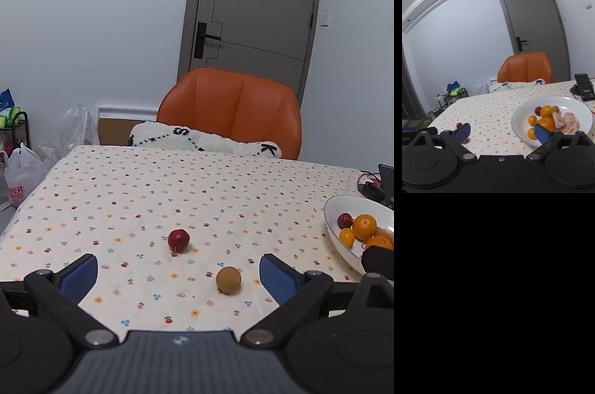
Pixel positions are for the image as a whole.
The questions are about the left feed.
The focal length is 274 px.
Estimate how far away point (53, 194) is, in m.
0.366
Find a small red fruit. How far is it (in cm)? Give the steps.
Position in the image: (178, 239)
Edge pixels: (178, 228), (178, 253)
Apparent span = 253 − 228 = 25 px
Actual span ≈ 2.7 cm
Depth = focal length × actual span / apparent span = 274 × 2.7 / 25 = 29.6 cm
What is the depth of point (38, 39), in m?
1.359
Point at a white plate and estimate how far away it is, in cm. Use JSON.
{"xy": [335, 207], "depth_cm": 36.8}
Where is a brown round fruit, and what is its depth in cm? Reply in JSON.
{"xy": [228, 279], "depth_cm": 24.6}
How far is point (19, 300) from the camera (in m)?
0.082
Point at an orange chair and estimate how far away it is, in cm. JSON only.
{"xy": [230, 109], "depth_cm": 87.7}
